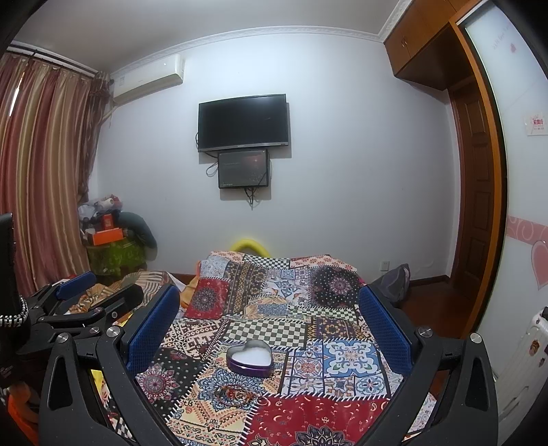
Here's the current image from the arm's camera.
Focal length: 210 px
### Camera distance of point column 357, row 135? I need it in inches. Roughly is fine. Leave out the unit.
59

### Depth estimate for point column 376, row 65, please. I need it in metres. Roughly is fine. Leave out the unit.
1.33

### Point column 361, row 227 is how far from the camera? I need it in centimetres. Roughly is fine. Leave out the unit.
164

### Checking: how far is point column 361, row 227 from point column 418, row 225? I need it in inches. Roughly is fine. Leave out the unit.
24

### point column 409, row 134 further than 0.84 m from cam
yes

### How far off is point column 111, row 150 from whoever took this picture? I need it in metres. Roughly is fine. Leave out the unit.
1.70

